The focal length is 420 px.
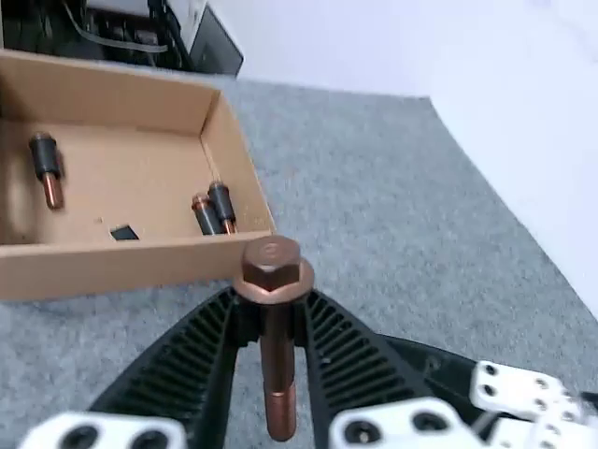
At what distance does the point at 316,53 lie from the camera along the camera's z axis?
2.752 feet

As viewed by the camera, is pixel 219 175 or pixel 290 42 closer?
pixel 219 175

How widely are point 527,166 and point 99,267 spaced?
1.802 ft

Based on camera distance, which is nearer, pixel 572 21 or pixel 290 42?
pixel 572 21

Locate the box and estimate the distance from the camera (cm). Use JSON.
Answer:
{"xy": [122, 267], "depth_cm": 28.7}

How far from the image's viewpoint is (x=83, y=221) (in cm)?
34.8

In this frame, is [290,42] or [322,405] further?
[290,42]

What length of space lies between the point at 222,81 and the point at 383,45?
31.4 cm

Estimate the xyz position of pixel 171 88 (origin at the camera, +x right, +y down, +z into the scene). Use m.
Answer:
(-0.104, -0.116, 0.380)

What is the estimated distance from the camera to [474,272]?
49.2cm

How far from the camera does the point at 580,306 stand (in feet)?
1.711

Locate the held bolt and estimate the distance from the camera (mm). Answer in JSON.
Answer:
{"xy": [272, 319], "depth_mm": 118}

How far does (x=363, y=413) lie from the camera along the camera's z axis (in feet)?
0.247

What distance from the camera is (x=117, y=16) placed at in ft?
4.630

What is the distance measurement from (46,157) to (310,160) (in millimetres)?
286

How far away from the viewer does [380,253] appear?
0.461 metres

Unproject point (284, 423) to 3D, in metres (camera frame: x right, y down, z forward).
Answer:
(-0.001, 0.073, 0.152)

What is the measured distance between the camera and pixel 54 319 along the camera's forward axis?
0.297 metres

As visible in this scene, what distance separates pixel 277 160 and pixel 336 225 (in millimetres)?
107
